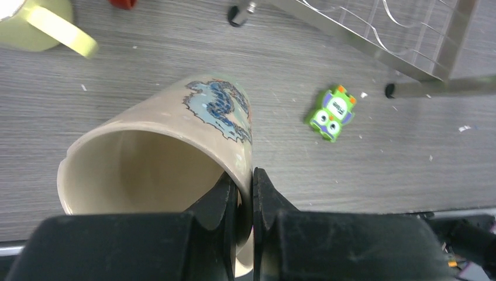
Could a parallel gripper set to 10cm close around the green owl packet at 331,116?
Yes.

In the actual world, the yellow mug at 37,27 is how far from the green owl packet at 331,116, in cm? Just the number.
31.4

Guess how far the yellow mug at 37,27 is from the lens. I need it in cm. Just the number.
17.2

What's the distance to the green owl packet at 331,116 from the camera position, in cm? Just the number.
34.4

